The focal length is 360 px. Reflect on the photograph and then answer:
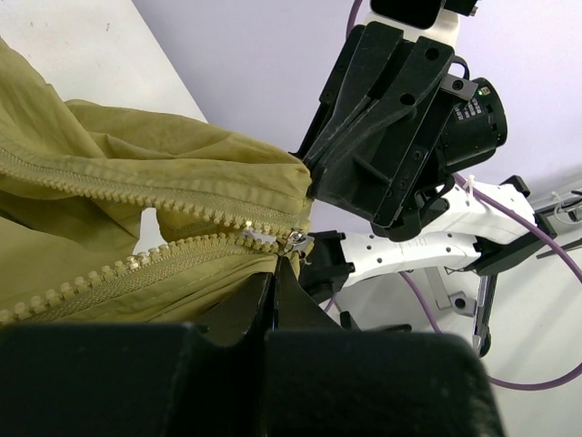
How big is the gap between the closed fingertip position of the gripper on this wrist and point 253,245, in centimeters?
1.2

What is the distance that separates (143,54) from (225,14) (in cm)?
15.8

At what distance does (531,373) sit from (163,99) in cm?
136.2

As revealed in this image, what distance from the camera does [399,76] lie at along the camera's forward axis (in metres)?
0.179

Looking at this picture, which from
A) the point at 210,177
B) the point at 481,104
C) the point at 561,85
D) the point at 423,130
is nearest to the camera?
the point at 210,177

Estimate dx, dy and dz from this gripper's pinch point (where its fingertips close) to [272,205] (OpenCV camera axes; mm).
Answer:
(-1, -24, 2)

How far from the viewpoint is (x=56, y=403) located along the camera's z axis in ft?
0.096

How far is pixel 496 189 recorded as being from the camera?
1.372 feet

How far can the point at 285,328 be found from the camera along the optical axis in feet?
0.254

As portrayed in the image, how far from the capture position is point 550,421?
116.9 centimetres

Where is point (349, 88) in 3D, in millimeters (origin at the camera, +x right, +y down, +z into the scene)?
(30, -66, 177)

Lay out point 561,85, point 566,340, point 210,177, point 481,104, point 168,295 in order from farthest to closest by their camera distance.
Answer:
point 566,340 → point 561,85 → point 481,104 → point 210,177 → point 168,295

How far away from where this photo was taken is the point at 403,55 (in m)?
0.189

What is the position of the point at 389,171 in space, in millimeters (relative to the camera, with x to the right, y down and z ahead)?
(55, -27, 197)

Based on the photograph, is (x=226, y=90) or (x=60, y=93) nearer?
(x=60, y=93)

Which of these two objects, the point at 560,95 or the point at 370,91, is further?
the point at 560,95

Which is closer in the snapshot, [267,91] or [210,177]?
[210,177]

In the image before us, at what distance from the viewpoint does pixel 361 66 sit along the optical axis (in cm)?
18.3

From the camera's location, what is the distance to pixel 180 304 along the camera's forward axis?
0.137 meters

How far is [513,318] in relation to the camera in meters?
1.041

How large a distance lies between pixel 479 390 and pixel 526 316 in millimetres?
1244

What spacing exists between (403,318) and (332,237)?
28.79 inches

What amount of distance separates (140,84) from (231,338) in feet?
1.607

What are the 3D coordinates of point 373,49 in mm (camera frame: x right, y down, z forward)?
(44, -90, 187)

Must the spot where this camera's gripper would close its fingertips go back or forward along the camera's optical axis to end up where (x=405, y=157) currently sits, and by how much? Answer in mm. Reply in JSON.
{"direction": "forward", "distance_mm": 48}

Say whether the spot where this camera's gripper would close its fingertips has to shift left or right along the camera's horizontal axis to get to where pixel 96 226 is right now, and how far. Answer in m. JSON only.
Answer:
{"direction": "left", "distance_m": 0.154}

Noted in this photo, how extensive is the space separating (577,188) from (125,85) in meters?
0.852
